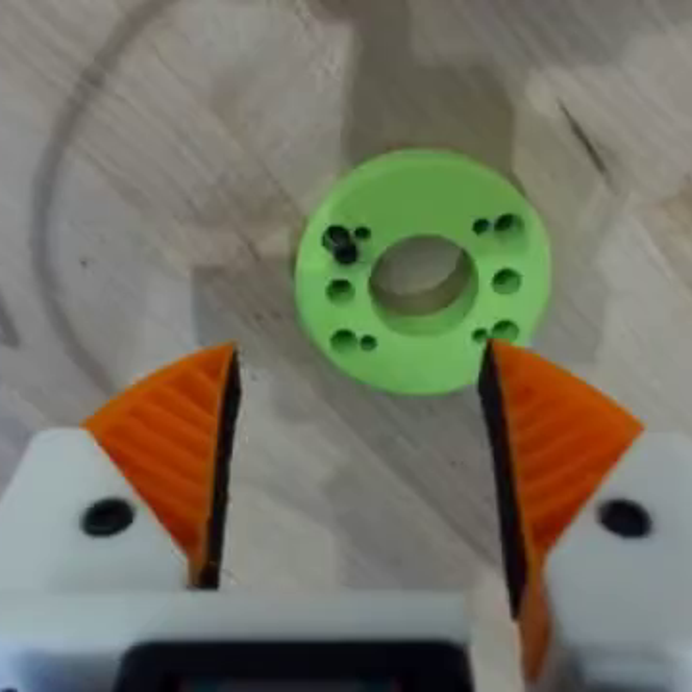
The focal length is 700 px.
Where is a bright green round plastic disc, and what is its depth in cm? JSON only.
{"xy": [414, 193], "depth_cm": 23.1}
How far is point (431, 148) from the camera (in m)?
0.244
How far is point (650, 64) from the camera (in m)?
0.234
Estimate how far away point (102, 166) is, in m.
0.245
